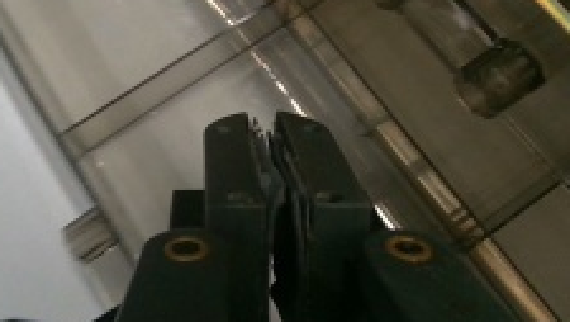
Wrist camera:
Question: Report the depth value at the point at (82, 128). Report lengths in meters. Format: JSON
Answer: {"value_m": 0.136}

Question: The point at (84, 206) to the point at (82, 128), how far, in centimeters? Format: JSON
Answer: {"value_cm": 2.0}

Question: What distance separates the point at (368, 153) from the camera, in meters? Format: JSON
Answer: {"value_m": 0.147}

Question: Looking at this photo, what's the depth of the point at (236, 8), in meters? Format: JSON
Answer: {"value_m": 0.155}

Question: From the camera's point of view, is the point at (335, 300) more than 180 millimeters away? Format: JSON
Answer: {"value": false}

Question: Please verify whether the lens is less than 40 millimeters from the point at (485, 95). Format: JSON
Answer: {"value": false}

